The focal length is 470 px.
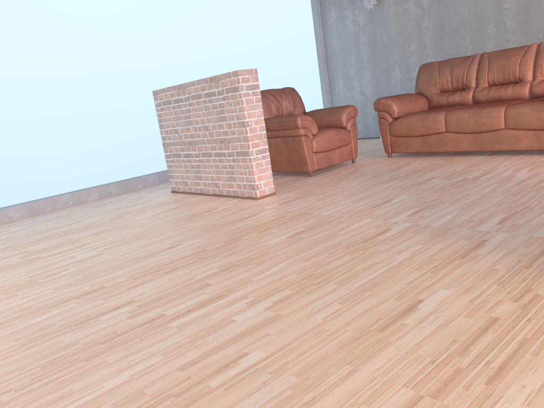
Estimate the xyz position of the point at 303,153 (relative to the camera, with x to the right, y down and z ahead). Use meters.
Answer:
(0.30, -0.50, 4.61)

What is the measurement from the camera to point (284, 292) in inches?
76.9

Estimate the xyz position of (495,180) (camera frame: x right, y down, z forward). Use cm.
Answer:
(160, -17, 337)

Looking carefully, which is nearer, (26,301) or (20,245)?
(26,301)

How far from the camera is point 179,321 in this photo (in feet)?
5.98

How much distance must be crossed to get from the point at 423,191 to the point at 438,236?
1.06 meters

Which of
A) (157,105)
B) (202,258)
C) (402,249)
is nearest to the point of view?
(402,249)

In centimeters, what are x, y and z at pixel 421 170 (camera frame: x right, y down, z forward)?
(132, -30, 418)

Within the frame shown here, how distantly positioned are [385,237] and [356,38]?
5402 mm

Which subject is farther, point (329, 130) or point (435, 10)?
point (435, 10)

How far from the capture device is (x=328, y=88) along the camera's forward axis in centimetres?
773

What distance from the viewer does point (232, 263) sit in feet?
7.94

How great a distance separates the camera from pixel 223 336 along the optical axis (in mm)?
1656

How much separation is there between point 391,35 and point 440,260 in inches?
213

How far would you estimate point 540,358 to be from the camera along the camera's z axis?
127 cm

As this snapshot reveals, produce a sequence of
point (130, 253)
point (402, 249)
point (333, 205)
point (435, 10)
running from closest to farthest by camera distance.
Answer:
point (402, 249)
point (130, 253)
point (333, 205)
point (435, 10)

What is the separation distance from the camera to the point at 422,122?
4.74 metres

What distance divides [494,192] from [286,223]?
1361 millimetres

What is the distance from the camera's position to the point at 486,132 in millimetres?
4328

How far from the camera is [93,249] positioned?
10.2ft

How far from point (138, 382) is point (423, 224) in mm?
1754

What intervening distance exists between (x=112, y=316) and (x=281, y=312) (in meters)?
0.73

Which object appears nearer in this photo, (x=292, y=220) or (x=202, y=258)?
(x=202, y=258)
